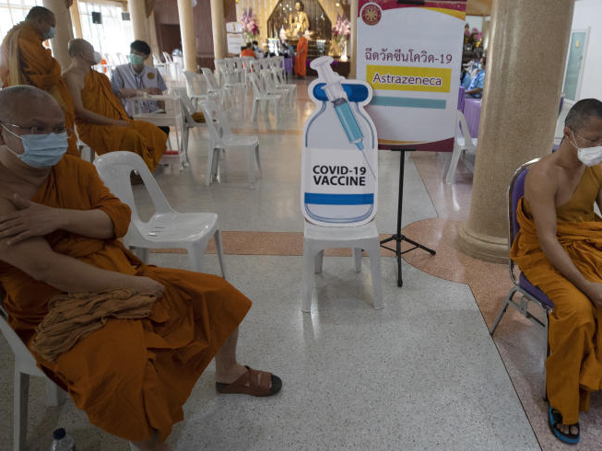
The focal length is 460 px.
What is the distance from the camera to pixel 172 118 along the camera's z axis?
502 centimetres

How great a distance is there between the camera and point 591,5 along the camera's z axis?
31.1 ft

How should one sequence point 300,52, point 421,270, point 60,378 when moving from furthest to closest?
point 300,52 > point 421,270 > point 60,378

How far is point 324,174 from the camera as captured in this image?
2438 millimetres

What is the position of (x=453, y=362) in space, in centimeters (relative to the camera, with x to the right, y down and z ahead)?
(68, 61, 205)

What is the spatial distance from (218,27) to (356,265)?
45.3 ft

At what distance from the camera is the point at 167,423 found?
1.39 metres

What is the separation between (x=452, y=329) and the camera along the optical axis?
2269 millimetres

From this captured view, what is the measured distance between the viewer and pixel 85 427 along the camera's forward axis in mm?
1768

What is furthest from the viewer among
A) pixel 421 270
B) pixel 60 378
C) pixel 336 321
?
pixel 421 270

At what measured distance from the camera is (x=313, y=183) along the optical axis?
2451 mm

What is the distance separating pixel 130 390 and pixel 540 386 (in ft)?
5.20

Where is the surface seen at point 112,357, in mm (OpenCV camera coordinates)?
(-530, 373, 1335)

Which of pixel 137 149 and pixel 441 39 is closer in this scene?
pixel 441 39

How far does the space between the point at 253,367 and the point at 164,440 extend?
2.07 feet

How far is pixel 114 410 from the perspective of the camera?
131 cm

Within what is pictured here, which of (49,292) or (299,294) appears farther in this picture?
(299,294)

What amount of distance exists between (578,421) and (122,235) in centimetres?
176

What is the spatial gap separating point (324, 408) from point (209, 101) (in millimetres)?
3335

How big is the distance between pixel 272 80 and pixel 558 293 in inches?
349

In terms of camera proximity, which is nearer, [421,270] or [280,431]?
[280,431]

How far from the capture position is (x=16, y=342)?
148cm

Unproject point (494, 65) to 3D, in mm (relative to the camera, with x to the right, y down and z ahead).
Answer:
(1154, -953, 2699)
